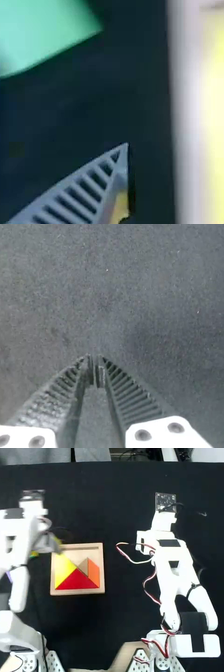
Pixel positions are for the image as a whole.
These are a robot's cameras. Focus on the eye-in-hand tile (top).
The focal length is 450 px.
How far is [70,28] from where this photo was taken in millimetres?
158

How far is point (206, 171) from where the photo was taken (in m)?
0.182

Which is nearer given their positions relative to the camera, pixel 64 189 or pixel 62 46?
pixel 64 189

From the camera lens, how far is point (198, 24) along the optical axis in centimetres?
15.4

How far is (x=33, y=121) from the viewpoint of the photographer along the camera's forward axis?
0.593 feet

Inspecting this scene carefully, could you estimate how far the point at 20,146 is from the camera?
0.610ft

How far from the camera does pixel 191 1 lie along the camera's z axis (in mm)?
151

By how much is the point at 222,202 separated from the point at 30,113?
0.285 feet

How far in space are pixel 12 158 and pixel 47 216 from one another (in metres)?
0.093

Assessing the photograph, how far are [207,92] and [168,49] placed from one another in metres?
0.021

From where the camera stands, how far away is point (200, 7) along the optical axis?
0.151 meters

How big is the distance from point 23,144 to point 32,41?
0.046 metres

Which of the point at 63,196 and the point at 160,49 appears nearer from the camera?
the point at 63,196

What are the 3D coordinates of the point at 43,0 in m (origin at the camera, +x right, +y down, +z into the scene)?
(-0.023, -0.038, 0.155)

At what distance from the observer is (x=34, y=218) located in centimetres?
9.8

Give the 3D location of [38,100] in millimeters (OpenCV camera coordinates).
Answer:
(-28, -4, 177)

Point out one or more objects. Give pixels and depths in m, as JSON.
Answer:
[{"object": "wooden tray", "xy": [185, 105], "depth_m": 0.169}]
